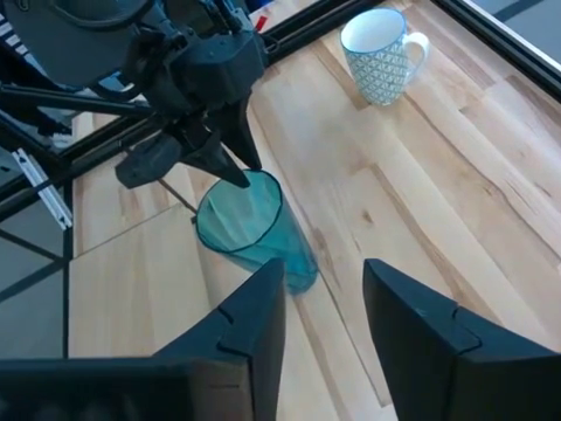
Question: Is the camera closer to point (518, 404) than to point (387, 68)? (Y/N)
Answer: Y

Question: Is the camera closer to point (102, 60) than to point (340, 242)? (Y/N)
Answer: Y

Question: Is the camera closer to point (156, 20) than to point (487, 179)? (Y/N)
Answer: Y

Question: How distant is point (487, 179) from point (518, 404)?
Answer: 45.8 cm

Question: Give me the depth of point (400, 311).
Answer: 8.0 cm

